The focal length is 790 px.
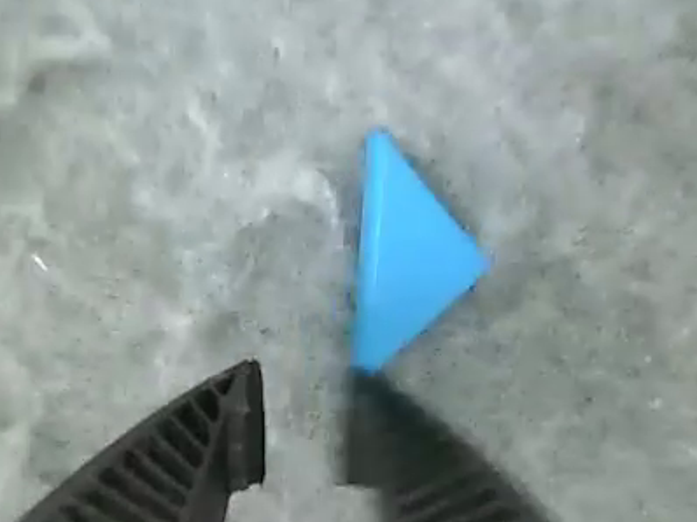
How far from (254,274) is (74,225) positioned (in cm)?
3.5

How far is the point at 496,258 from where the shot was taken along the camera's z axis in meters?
0.161

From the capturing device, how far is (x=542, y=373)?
16.5 cm

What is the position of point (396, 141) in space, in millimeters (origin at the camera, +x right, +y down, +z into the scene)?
(9, -24, 155)

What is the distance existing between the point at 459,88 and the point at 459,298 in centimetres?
4.2

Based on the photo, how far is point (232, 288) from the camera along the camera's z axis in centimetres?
15.2

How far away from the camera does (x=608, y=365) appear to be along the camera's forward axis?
0.167 metres

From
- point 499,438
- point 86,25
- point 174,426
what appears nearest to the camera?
point 174,426

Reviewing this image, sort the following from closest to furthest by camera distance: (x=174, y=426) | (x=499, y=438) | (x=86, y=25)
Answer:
(x=174, y=426) → (x=86, y=25) → (x=499, y=438)

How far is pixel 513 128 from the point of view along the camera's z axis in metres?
0.159

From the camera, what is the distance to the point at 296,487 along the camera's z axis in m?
0.158

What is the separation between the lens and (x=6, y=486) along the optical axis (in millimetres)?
149

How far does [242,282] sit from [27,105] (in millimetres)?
51

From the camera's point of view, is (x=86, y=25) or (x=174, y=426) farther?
(x=86, y=25)

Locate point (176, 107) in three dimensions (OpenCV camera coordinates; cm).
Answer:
(-3.2, -2.9, 14.8)

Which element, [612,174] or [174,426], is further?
[612,174]

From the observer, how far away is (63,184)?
0.146 metres

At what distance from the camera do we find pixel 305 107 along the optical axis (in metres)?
0.152

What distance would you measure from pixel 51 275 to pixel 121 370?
0.022 m

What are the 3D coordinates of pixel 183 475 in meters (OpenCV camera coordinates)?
(-0.022, 0.028, 0.103)

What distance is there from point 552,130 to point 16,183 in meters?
0.104

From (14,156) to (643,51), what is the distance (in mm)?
125

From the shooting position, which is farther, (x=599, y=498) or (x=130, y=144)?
(x=599, y=498)
